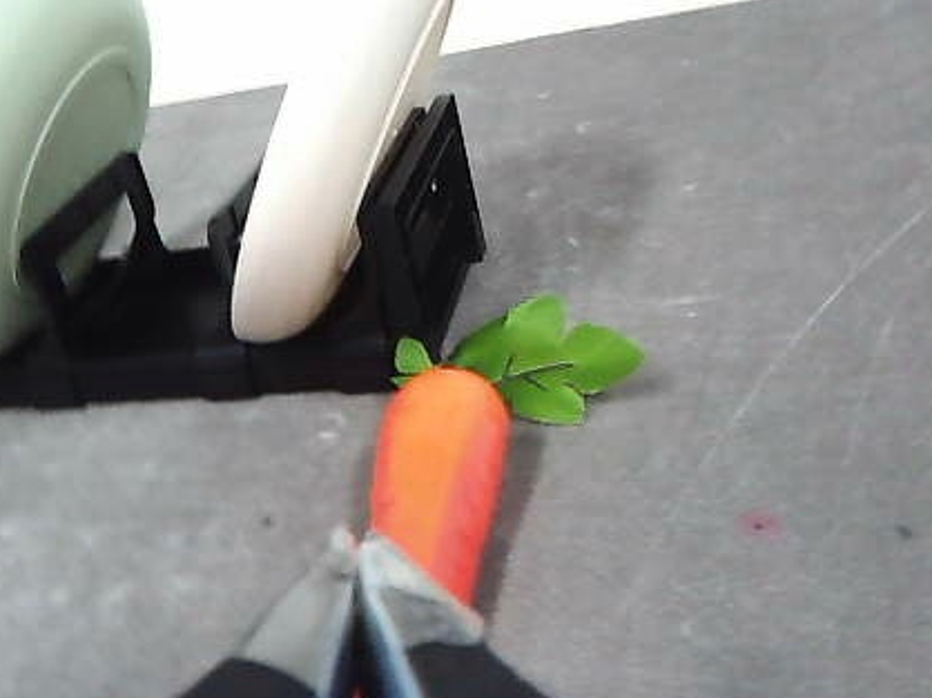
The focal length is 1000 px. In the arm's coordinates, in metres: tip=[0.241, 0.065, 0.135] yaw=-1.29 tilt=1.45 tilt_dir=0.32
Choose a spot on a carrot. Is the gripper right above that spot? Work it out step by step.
Carrot: pixel (442, 471)
Going straight down, the gripper lands: below the picture
Error right in the picture ≈ 0.005 m
Error up in the picture ≈ 0.144 m
Picture right, in the arm's axes = (cos(yaw), sin(yaw)) = (cos(-1.29), sin(-1.29)) = (0.277, -0.961)
Picture up, in the arm's axes = (-sin(yaw), cos(yaw)) = (0.961, 0.277)
Move = error right × picture right + error up × picture up = 0.005 × (0.277, -0.961) + 0.144 × (0.961, 0.277) = (0.140, 0.035) m
Target = tip + move = (0.241, 0.065) + (0.140, 0.035) = (0.381, 0.100) m
Distance to move = √(0.140² + 0.035²) = 0.144 m
Lined up (within 0.02 m)? 0.144 ≥ 0.02, so no
